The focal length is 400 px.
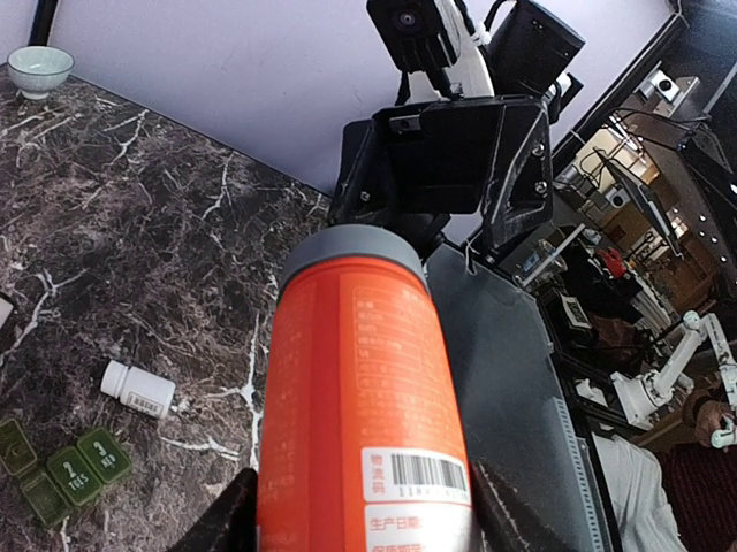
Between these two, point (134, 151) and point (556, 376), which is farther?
point (556, 376)

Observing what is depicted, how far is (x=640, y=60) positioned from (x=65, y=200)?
0.951 m

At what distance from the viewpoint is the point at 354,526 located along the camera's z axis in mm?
60

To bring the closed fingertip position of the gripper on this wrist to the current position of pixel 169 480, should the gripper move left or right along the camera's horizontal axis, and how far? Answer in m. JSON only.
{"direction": "left", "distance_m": 0.154}

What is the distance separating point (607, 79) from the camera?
1.940 feet

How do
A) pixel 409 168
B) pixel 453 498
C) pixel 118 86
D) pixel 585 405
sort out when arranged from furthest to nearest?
1. pixel 585 405
2. pixel 118 86
3. pixel 409 168
4. pixel 453 498

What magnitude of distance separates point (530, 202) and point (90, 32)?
0.800 metres

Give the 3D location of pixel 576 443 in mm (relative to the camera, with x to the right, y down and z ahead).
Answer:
(410, 311, 623)

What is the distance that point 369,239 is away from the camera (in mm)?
120

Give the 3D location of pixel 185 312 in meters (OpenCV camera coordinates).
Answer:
(-0.178, 0.035, 0.380)

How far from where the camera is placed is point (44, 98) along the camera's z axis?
0.432 metres

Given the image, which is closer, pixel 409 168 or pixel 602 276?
pixel 409 168

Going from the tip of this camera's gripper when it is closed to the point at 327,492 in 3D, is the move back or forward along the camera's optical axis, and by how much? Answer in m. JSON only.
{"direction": "back", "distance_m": 0.027}

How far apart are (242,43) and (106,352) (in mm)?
538

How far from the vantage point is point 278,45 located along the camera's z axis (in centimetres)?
57.5

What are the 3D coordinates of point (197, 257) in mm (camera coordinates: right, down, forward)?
(-188, -25, 435)

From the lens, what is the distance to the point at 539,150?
0.588 feet

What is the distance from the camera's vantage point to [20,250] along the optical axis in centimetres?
29.5

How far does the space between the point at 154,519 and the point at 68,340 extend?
0.170 meters

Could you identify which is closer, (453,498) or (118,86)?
(453,498)

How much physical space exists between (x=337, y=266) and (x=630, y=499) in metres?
0.961

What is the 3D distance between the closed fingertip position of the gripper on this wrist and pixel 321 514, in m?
0.033

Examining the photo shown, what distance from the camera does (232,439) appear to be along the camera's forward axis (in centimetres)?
32.0

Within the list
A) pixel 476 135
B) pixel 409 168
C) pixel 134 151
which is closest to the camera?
pixel 476 135

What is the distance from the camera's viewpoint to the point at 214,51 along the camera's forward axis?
1.888ft

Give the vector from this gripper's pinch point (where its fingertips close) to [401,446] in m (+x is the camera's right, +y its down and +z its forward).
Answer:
(0.006, -0.021, -0.020)

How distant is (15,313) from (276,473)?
0.345m
